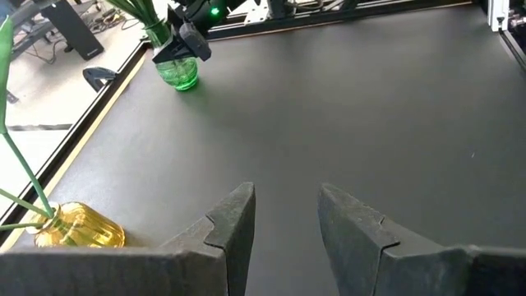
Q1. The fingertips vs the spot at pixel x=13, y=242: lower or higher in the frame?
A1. Higher.

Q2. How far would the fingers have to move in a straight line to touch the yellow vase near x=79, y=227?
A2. About 288 millimetres.

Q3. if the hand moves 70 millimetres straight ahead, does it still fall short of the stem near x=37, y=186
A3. Yep.

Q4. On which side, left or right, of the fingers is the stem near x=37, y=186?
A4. Left.

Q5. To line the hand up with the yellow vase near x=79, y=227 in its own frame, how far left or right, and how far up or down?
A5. Left: 215 millimetres; down: 123 millimetres.

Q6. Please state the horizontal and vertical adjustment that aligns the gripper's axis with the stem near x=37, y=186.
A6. Left: 260 millimetres; down: 80 millimetres.

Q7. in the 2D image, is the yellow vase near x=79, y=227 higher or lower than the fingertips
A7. Lower.

